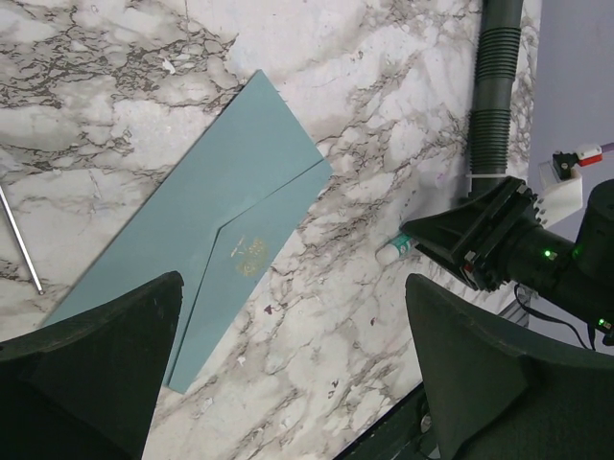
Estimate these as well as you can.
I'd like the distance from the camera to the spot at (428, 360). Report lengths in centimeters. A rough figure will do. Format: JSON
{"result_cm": 12}
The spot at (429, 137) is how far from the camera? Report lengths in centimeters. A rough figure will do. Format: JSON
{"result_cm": 44}
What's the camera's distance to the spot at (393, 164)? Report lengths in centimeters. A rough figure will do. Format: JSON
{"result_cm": 41}
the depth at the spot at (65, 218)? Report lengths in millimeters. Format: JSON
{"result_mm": 209}
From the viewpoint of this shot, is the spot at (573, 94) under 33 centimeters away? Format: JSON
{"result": false}
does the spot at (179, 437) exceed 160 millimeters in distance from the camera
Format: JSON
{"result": true}
